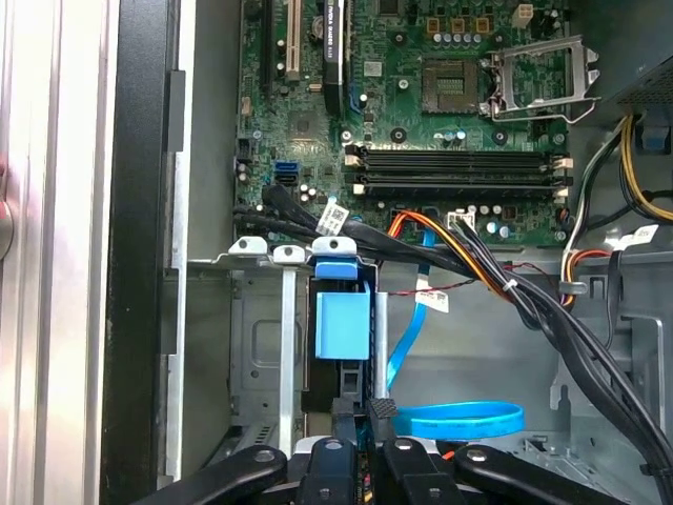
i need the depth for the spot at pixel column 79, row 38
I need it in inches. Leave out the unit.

13.4

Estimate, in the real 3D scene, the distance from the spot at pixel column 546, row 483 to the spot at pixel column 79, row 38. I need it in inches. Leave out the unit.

16.8

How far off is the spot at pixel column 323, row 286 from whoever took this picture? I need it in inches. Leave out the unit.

6.5

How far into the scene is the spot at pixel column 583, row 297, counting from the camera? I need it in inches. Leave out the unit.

10.5

